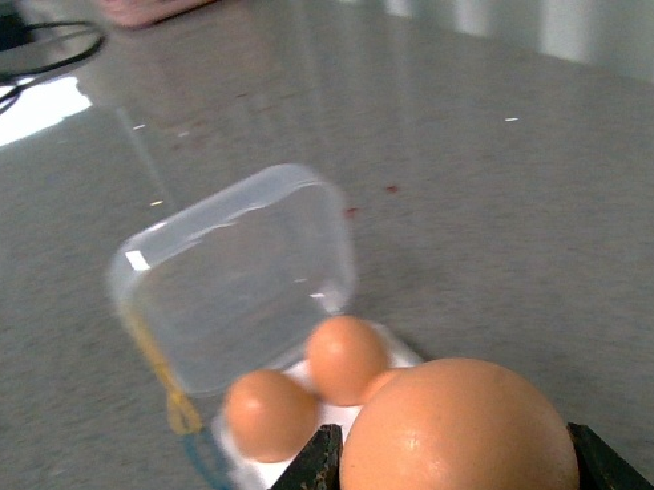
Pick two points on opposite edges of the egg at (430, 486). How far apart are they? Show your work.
Actual size: about 3.8 cm
Endpoints: (340, 486), (577, 486)
Apparent size = 577 - 340 = 237 px
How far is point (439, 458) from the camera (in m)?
0.078
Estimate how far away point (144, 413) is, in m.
0.315
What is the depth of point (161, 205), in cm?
48.1
